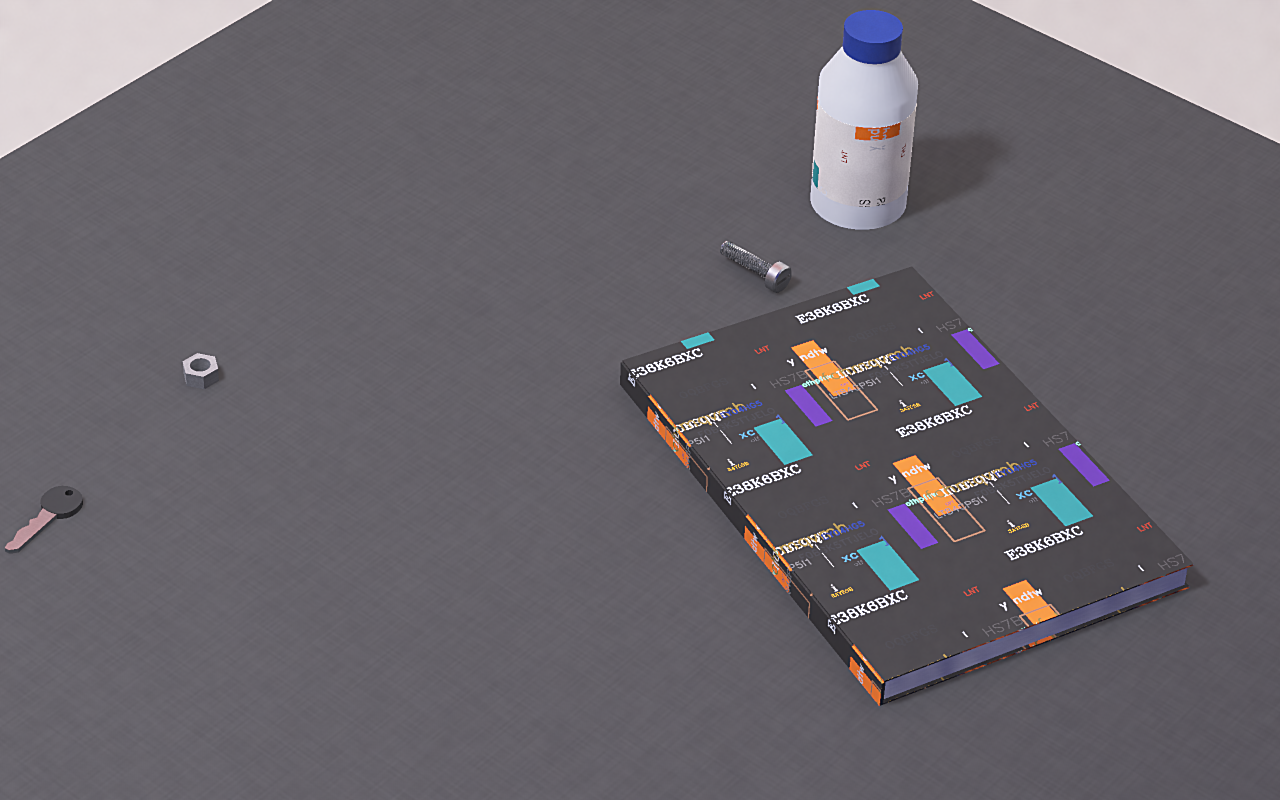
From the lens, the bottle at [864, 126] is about 1.7 metres away.
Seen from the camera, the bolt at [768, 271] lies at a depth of 1.7 metres.
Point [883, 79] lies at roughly 1.7 metres from the camera.
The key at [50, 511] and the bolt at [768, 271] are 0.4 metres apart.
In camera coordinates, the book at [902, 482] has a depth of 1.6 metres.
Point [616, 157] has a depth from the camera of 1.8 metres.
